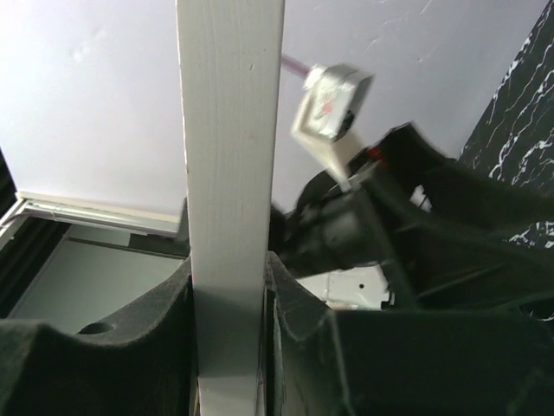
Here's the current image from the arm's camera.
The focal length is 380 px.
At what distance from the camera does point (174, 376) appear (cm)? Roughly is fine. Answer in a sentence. The camera is 8 cm from point (174, 376).
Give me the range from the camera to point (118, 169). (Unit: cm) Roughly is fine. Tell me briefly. Somewhere near 84 cm.
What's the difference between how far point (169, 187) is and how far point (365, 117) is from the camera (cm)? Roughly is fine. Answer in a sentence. The gap is 16 cm.
